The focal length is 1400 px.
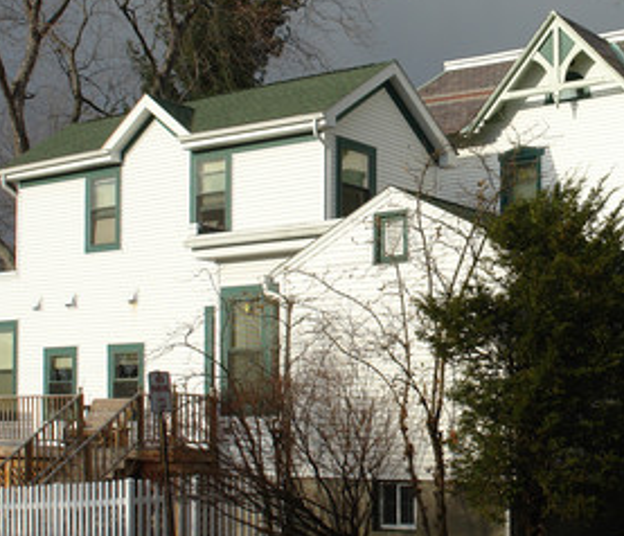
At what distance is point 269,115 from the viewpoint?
26.4 meters

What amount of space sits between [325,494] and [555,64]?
11.1 meters

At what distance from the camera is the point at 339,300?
2099 centimetres

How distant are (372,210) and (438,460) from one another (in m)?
4.40

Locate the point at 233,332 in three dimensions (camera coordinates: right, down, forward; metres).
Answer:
(-1.37, 1.12, 24.56)

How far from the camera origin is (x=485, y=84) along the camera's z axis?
97.3 feet

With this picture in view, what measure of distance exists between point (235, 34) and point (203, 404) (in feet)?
74.5

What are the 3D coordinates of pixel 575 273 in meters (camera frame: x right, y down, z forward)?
(3.26, 0.07, 17.13)

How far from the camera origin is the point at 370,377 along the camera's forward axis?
1988 centimetres

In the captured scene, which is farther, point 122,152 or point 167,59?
point 167,59

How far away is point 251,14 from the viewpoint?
41814 mm

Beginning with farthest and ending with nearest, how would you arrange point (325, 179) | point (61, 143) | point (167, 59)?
point (167, 59) → point (61, 143) → point (325, 179)

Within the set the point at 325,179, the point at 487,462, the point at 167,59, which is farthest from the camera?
the point at 167,59

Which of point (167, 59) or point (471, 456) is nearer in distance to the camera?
point (471, 456)

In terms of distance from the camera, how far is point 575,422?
1717 cm

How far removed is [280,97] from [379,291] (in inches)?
300

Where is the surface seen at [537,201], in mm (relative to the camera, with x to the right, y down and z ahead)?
(2898, -855, 17825)

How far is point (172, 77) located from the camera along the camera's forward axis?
4347 cm

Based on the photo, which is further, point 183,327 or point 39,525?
point 183,327

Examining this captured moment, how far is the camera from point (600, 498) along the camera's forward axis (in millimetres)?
17169

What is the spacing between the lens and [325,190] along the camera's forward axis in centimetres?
2553

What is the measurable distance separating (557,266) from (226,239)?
28.6 ft

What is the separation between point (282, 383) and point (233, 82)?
2431 cm
